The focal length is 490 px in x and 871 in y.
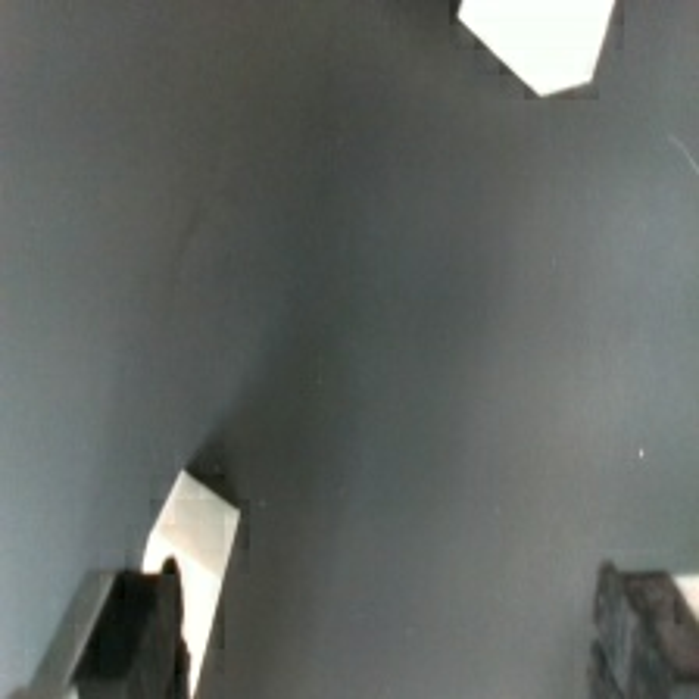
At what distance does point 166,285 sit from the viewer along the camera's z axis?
0.158m

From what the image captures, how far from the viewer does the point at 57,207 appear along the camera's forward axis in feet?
0.504

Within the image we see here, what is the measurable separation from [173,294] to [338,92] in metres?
0.064

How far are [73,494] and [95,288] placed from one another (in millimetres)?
40

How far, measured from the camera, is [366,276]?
0.161m

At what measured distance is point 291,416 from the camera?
0.541 feet

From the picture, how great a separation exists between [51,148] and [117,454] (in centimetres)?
5.7

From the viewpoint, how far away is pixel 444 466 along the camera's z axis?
0.558 feet

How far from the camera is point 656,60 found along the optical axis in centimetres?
15.9

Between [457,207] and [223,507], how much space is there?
95 mm

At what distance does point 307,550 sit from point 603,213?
0.118 metres

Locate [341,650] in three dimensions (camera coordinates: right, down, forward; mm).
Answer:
(-5, 61, 175)

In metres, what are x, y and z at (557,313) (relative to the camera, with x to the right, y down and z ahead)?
(0.068, -0.006, 0.166)

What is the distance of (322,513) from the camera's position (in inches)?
6.66

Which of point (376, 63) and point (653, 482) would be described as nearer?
point (376, 63)

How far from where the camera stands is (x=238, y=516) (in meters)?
0.167

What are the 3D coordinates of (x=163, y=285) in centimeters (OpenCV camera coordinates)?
(-6.1, -1.1, 15.8)

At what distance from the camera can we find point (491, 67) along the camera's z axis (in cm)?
15.6

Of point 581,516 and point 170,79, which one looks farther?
point 581,516

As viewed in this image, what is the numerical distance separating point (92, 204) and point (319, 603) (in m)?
0.104
